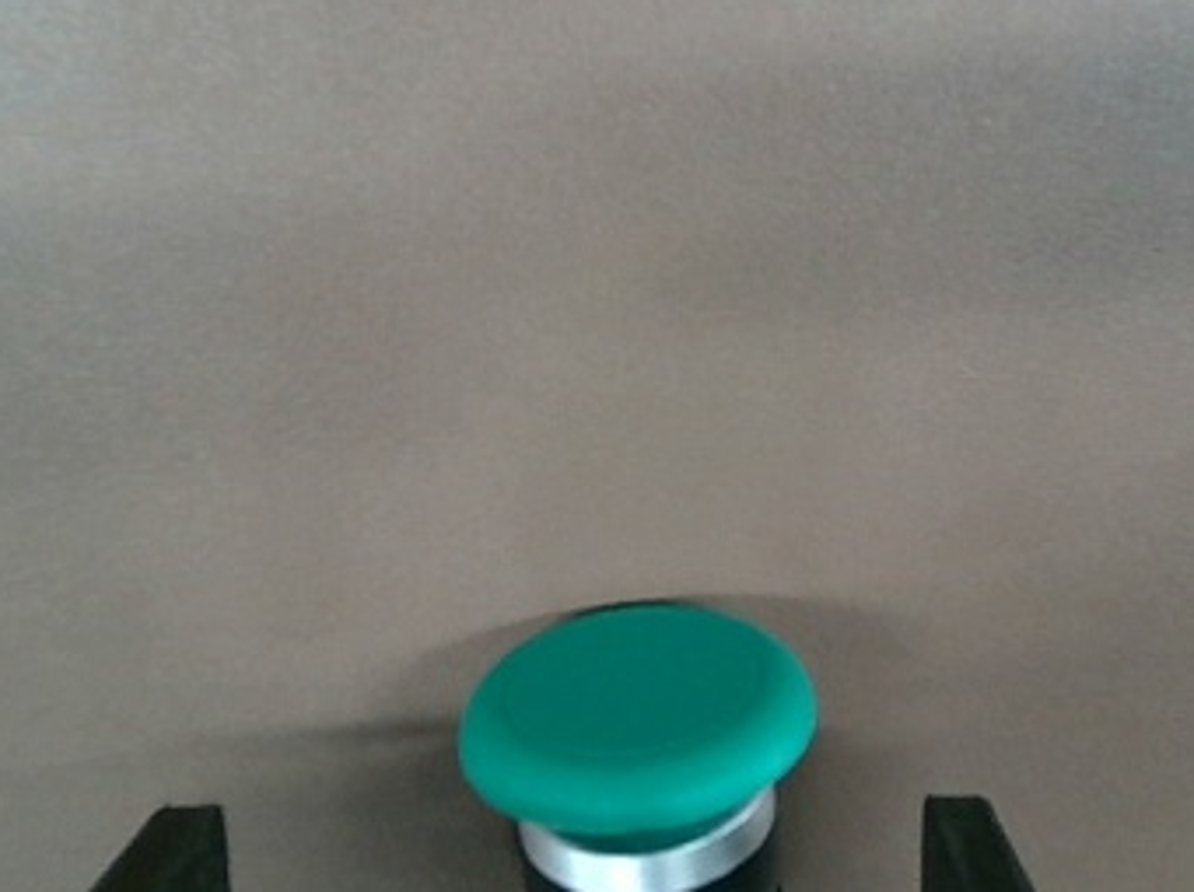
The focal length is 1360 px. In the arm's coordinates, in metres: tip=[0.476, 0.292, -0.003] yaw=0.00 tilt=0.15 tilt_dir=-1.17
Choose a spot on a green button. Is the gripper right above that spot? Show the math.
Green button: pixel (628, 722)
Going straight down, the gripper lands at: (580, 846)
Gap right in the picture ≈ 0.006 m
Gap up in the picture ≈ 0.023 m
Picture right, in the arm's axes = (cos(yaw), sin(yaw)) = (cos(0.00), sin(0.00)) = (1.000, 0.000)
Picture up, in the arm's axes = (-sin(yaw), cos(yaw)) = (0.000, 1.000)
Move = gap right × picture right + gap up × picture up = 0.006 × (1.000, 0.000) + 0.023 × (0.000, 1.000) = (0.006, 0.023) m
Goal = tip + move = (0.476, 0.292) + (0.006, 0.023) = (0.482, 0.315) m
Distance to move = √(0.006² + 0.023²) = 0.024 m
Lined up (within 0.02 m)? 0.024 ≥ 0.02, so no
